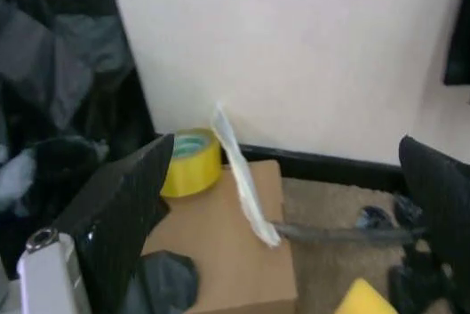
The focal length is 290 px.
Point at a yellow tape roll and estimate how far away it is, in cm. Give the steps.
Position in the image: (195, 169)
Endpoints: (187, 195), (204, 129)
Size in the image = sqrt((204 - 187)^2 + (195 - 129)^2) = 68 px
True size: about 10.6 cm
Distance = focal length * true size / size in the image = 290 * 10.6 / 68 = 45.2 cm
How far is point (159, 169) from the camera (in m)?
0.114
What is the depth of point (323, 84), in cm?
43.5
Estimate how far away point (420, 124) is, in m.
0.441
